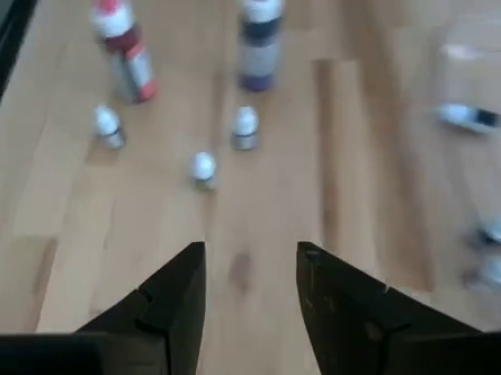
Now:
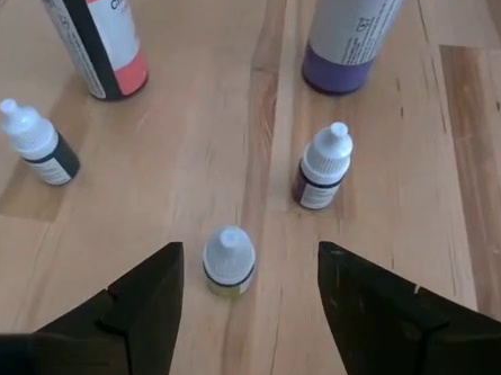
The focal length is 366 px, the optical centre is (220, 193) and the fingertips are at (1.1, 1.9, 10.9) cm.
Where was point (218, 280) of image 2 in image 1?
[197, 177]
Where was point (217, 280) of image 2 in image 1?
[197, 177]
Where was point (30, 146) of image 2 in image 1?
[106, 129]
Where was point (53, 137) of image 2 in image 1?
[116, 124]
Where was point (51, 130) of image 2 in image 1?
[115, 120]
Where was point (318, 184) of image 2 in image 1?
[242, 135]
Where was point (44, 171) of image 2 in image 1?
[109, 141]
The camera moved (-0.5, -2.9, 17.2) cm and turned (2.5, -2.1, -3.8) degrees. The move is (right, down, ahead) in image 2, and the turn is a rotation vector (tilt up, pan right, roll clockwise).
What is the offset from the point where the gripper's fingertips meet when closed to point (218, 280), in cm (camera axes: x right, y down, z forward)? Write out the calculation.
Match in image 1: (197, 177)
Lens distortion: small
Without the rotation = (197, 177) rotated by (-2.5, 2.1, 3.8) degrees = (211, 192)
Shift in y = 192 − 280 = -88 px
Pixels from centre = 192 − 193 = -1 px
Depth = (focal length × move down − pixels from centre × move ahead) / shift = (366 × (-2.9) − (-1) × 17.2) / (-88) = (-1061.4 − (-17.2)) / (-88) = -1044.2 / (-88) = 11.9 cm
Right of the camera = (x − centre x) × depth / focal length = (218 − 220) × 11.9 / 366 = -0.1 cm
Down from the camera = (y − centre y) × depth / focal length = (280 − 193) × 11.9 / 366 = 2.8 cm
Offset = (right, down, depth) − fingertips = (-0.1, 2.8, 11.9) − (1.1, 1.9, 10.9) = (-1.2, 0.9, 1.0) cm
Between the fingers? maybe
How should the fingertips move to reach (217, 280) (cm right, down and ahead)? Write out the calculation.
Match in image 1: (197, 177)
Lens distortion: small
Without the rotation = (197, 177) rotated by (-2.5, 2.1, 3.8) degrees = (211, 192)
Shift in y = 192 − 280 = -88 px
Pixels from centre = 192 − 193 = -1 px
Depth = (focal length × move down − pixels from centre × move ahead) / shift = (366 × (-2.9) − (-1) × 17.2) / (-88) = (-1061.4 − (-17.2)) / (-88) = -1044.2 / (-88) = 11.9 cm
Right of the camera = (x − centre x) × depth / focal length = (217 − 220) × 11.9 / 366 = -0.1 cm
Down from the camera = (y − centre y) × depth / focal length = (280 − 193) × 11.9 / 366 = 2.8 cm
Offset = (right, down, depth) − fingertips = (-0.1, 2.8, 11.9) − (1.1, 1.9, 10.9) = (-1.2, 0.9, 1.0) cm
Between the fingers? maybe
